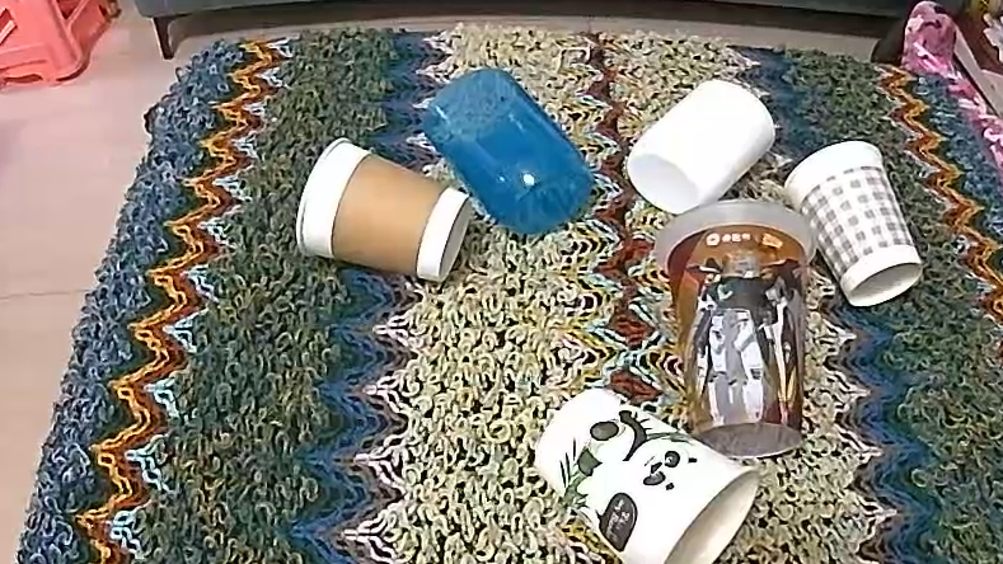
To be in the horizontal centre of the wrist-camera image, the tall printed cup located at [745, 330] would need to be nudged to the left.
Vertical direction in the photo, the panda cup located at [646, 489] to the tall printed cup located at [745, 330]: up.
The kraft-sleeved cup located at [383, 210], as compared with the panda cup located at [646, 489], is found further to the left in the image.
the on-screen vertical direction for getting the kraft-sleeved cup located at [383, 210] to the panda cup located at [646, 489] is down
